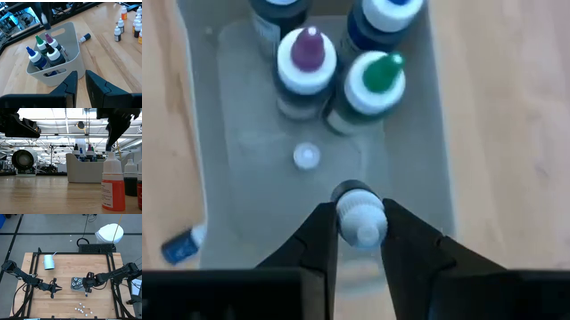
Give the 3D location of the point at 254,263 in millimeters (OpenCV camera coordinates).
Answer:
(-74, 76, 205)

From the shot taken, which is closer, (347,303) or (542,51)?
(347,303)

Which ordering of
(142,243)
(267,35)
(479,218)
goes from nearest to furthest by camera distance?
(267,35), (142,243), (479,218)

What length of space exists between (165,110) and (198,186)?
61 millimetres

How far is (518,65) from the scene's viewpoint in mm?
266

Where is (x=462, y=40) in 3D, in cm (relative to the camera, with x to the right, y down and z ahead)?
(9.0, -10.2, 25.4)

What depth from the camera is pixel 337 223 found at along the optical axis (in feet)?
0.299

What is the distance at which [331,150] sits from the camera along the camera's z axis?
0.737 feet

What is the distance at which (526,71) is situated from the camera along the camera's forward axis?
268mm

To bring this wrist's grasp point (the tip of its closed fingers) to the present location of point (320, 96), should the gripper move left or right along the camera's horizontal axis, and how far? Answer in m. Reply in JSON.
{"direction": "left", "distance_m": 0.019}

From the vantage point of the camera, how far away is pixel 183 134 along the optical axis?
0.200m

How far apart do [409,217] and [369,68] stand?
0.069 m

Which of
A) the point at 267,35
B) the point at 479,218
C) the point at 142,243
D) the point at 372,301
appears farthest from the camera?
the point at 479,218

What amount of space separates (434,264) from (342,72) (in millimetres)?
102

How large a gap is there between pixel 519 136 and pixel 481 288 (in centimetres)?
25.4

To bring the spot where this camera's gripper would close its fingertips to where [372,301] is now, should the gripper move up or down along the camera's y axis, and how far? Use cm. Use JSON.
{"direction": "down", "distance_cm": 9.3}

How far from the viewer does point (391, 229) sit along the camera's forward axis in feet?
0.283

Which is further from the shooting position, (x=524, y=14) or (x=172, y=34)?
(x=524, y=14)

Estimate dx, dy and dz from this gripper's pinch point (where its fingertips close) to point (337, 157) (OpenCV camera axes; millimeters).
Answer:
(-15, -21, 116)

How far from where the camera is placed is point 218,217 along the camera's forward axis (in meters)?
0.201

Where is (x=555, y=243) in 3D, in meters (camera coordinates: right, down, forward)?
(0.175, 0.074, 0.270)

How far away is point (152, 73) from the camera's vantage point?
195mm

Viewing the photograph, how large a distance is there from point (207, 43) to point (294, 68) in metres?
0.111

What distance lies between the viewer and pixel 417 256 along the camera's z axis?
0.069m

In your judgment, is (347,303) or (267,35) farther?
(347,303)

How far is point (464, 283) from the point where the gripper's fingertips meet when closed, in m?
0.062

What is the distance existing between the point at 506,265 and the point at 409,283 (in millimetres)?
226
